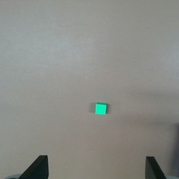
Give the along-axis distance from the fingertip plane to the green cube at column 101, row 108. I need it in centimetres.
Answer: 40.2 centimetres in the pointing direction.
